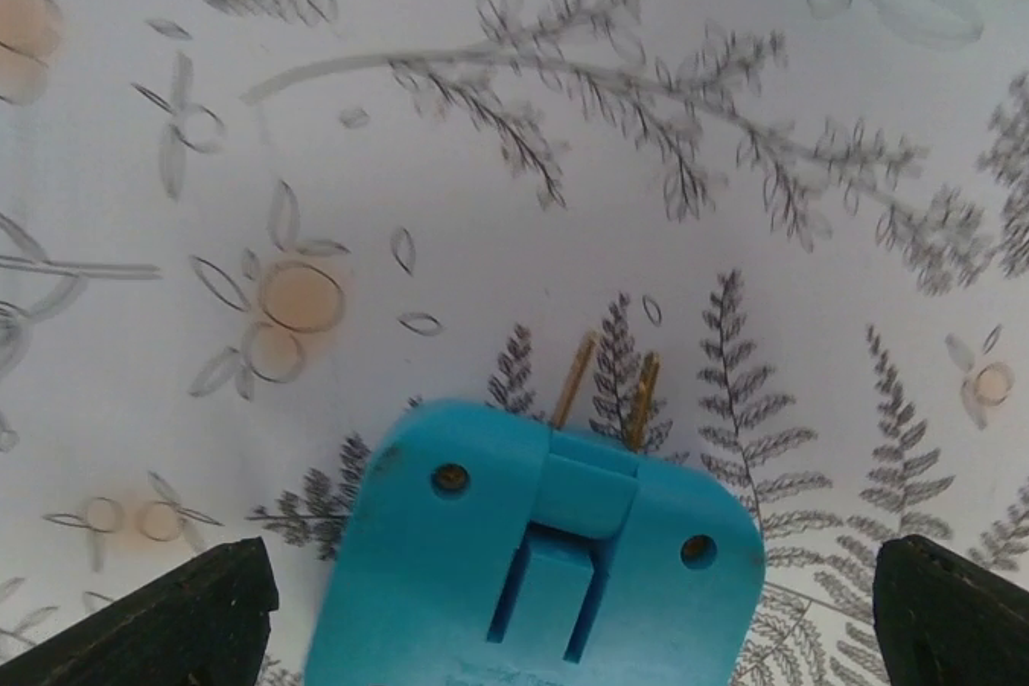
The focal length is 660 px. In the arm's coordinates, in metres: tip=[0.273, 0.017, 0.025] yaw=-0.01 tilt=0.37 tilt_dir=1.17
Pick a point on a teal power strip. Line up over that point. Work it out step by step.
Teal power strip: pixel (547, 581)
Going straight down, the gripper lands at: (565, 562)
Error right in the image ≈ -0.003 m
Error up in the image ≈ -0.003 m
Image right, in the arm's axes = (cos(yaw), sin(yaw)) = (cos(-0.01), sin(-0.01)) = (1.000, -0.010)
Image up, in the arm's axes = (-sin(yaw), cos(yaw)) = (0.010, 1.000)
Move = error right × image right + error up × image up = -0.003 × (1.000, -0.010) + (-0.003) × (0.010, 1.000) = (-0.003, -0.003) m
Goal = tip + move = (0.273, 0.017) + (-0.003, -0.003) = (0.270, 0.014) m
Distance to move = √((-0.003)² + (-0.003)²) = 0.004 m
Lined up before the move (within 0.02 m)? 0.004 < 0.02, so yes
